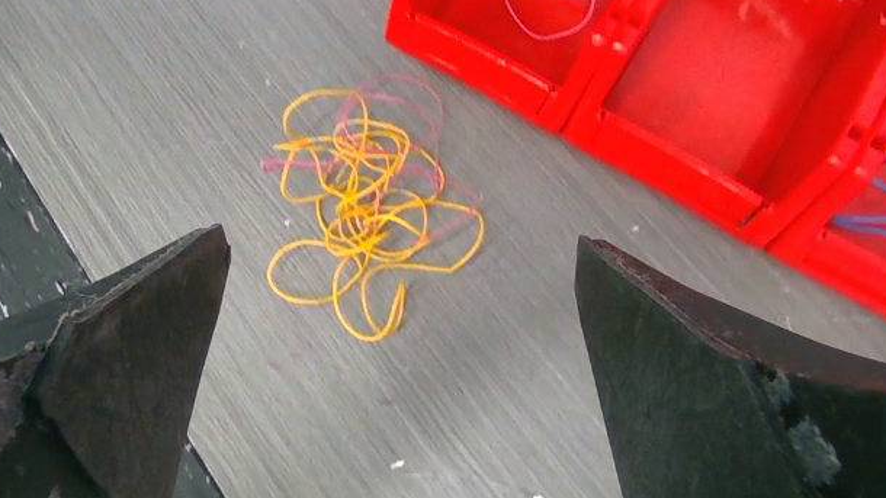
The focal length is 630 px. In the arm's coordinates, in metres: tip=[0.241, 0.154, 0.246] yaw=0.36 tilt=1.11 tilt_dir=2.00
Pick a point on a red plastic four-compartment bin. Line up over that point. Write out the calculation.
Red plastic four-compartment bin: pixel (747, 68)
Where the gripper would land: (458, 291)
Offset right in the image ~ 0.175 m
Offset up in the image ~ 0.130 m
Image right, in the arm's axes = (cos(yaw), sin(yaw)) = (cos(0.36), sin(0.36)) = (0.936, 0.352)
Image up, in the arm's axes = (-sin(yaw), cos(yaw)) = (-0.352, 0.936)
Move = offset right * image right + offset up * image up = 0.175 * (0.936, 0.352) + 0.130 * (-0.352, 0.936) = (0.118, 0.183) m
Goal = tip + move = (0.241, 0.154) + (0.118, 0.183) = (0.359, 0.337) m
Length of the move = sqrt(0.118**2 + 0.183**2) = 0.218 m
Lined up before moving (within 0.02 m)? 0.218 >= 0.02, so no
